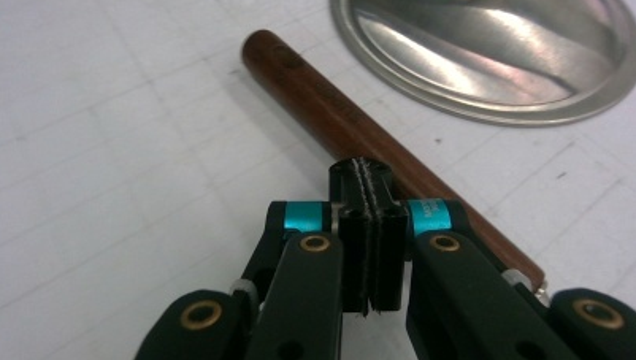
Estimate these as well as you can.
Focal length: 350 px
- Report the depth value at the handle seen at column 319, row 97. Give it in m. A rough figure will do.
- Somewhere near 0.12 meters.
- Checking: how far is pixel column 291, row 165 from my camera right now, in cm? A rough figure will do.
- It's about 12 centimeters away.
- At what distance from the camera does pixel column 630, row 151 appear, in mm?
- Depth: 128 millimeters.
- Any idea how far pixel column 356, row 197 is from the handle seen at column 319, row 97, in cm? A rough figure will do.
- Around 5 centimeters, point to point.
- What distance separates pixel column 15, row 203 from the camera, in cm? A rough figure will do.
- 11 centimeters.
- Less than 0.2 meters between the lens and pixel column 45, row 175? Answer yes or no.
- Yes
